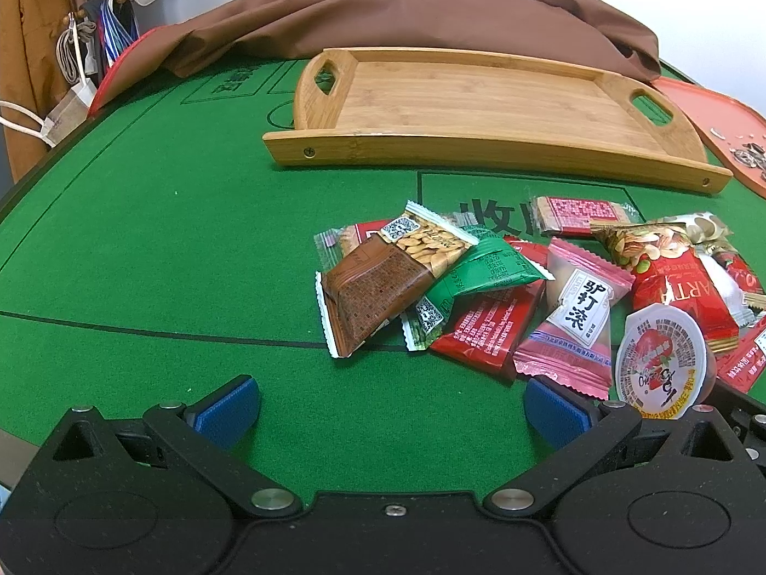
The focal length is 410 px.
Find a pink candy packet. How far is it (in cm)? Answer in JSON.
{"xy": [569, 347], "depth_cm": 15.5}
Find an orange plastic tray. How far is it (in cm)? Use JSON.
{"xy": [709, 110], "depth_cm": 45.0}
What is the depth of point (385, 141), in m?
0.260
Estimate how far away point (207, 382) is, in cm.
16.0
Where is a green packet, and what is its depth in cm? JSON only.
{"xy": [493, 266], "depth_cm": 16.4}
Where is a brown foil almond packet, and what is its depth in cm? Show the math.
Location: (392, 268)
Edge pixels: (322, 323), (447, 221)
Apparent span = sqrt((447 - 322)**2 + (323 - 221)**2) = 161 px
Real span ~ 7.1 cm
Depth = focal length * real span / apparent span = 410 * 7.1 / 161 = 18.1 cm
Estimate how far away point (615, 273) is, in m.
0.175
